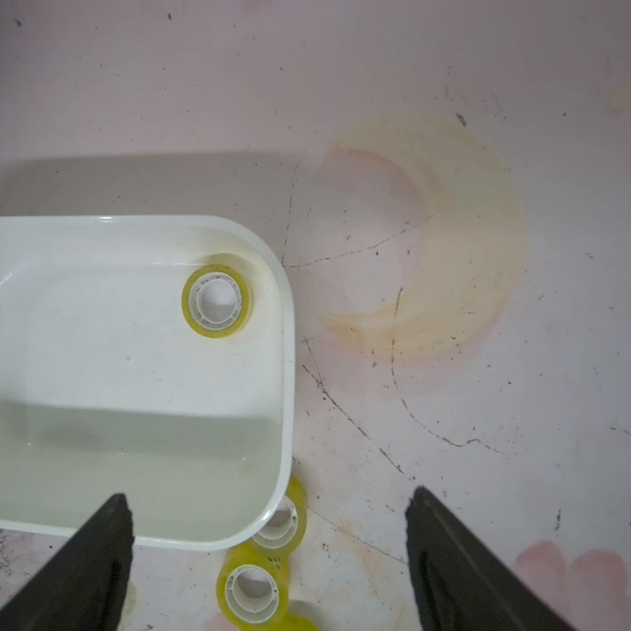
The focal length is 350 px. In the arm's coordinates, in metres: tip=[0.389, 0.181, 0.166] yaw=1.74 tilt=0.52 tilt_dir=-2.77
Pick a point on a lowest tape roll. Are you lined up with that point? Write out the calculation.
Lowest tape roll: at (255, 610)
Where the gripper would land: (286, 425)
Error right in the picture ≈ -0.024 m
Error up in the picture ≈ -0.130 m
Picture right, in the arm's axes = (cos(yaw), sin(yaw)) = (cos(1.74), sin(1.74)) = (-0.168, 0.986)
Picture up, in the arm's axes = (-sin(yaw), cos(yaw)) = (-0.986, -0.168)
Move = error right × picture right + error up × picture up = -0.024 × (-0.168, 0.986) + (-0.130) × (-0.986, -0.168) = (0.132, -0.002) m
Target = tip + move = (0.389, 0.181) + (0.132, -0.002) = (0.521, 0.179) m
Distance to move = √(0.132² + (-0.002)²) = 0.132 m
Lined up (within 0.02 m)? 0.132 ≥ 0.02, so no
